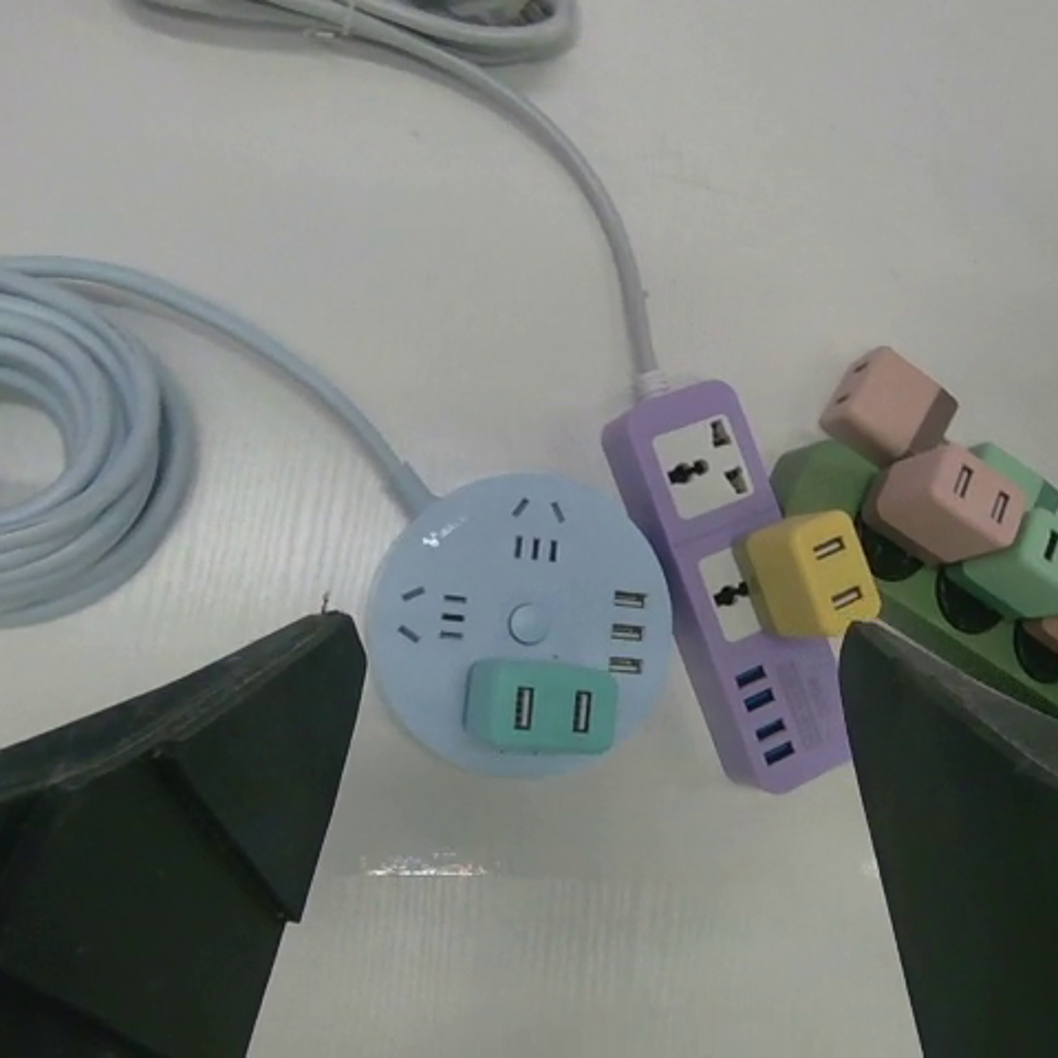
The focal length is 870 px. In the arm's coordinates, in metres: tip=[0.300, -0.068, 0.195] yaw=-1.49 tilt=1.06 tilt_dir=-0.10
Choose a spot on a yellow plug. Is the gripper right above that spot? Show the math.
Yellow plug: at (803, 563)
Going straight down, the gripper lands at: (472, 643)
Gap right in the picture: about 0.103 m
Gap up in the picture: about 0.028 m
Picture right, in the arm's axes = (cos(yaw), sin(yaw)) = (cos(-1.49), sin(-1.49)) = (0.081, -0.997)
Picture up, in the arm's axes = (-sin(yaw), cos(yaw)) = (0.997, 0.081)
Move = gap right * picture right + gap up * picture up = 0.103 * (0.081, -0.997) + 0.028 * (0.997, 0.081) = (0.036, -0.100) m
New position = tip + move = (0.300, -0.068) + (0.036, -0.100) = (0.336, -0.168) m
Distance to move = sqrt(0.036^2 + (-0.100)^2) = 0.106 m
Lined up (within 0.02 m)? 0.106 >= 0.02, so no
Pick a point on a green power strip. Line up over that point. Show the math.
Green power strip: at (827, 474)
Going straight down, the gripper lands at: (472, 643)
Gap right in the picture: about 0.140 m
Gap up in the picture: about 0.071 m
Picture right, in the arm's axes = (cos(yaw), sin(yaw)) = (cos(-1.49), sin(-1.49)) = (0.081, -0.997)
Picture up, in the arm's axes = (-sin(yaw), cos(yaw)) = (0.997, 0.081)
Move = gap right * picture right + gap up * picture up = 0.140 * (0.081, -0.997) + 0.071 * (0.997, 0.081) = (0.082, -0.134) m
New position = tip + move = (0.300, -0.068) + (0.082, -0.134) = (0.382, -0.202) m
Distance to move = sqrt(0.082^2 + (-0.134)^2) = 0.157 m
Lined up already (within 0.02 m)? 0.157 >= 0.02, so no
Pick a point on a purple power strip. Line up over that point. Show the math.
Purple power strip: at (691, 474)
Going straight down, the gripper lands at: (472, 643)
Gap right in the picture: about 0.081 m
Gap up in the picture: about 0.066 m
Picture right, in the arm's axes = (cos(yaw), sin(yaw)) = (cos(-1.49), sin(-1.49)) = (0.081, -0.997)
Picture up, in the arm's axes = (-sin(yaw), cos(yaw)) = (0.997, 0.081)
Move = gap right * picture right + gap up * picture up = 0.081 * (0.081, -0.997) + 0.066 * (0.997, 0.081) = (0.072, -0.075) m
New position = tip + move = (0.300, -0.068) + (0.072, -0.075) = (0.372, -0.143) m
Distance to move = sqrt(0.072^2 + (-0.075)^2) = 0.104 m
Lined up already (within 0.02 m)? 0.104 >= 0.02, so no
